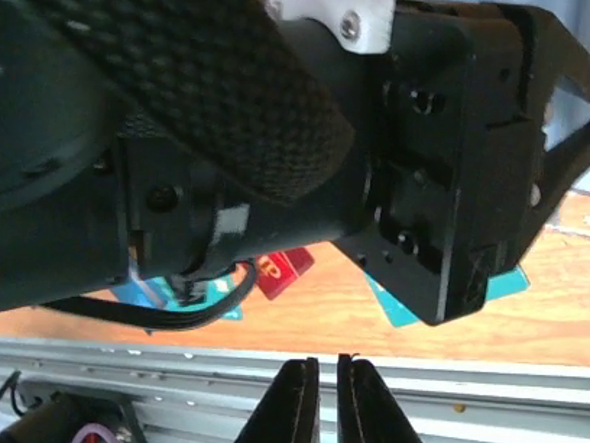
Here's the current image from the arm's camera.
How much extra depth does pixel (551, 291) have over pixel (246, 226), in inches? Format: JSON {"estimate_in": 5.6}
Could you estimate how far pixel (190, 265) is from the camera, in inches? Format: JSON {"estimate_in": 4.7}
How far is it from pixel (571, 13) over to pixel (190, 265), in inches? Format: JSON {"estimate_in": 7.1}
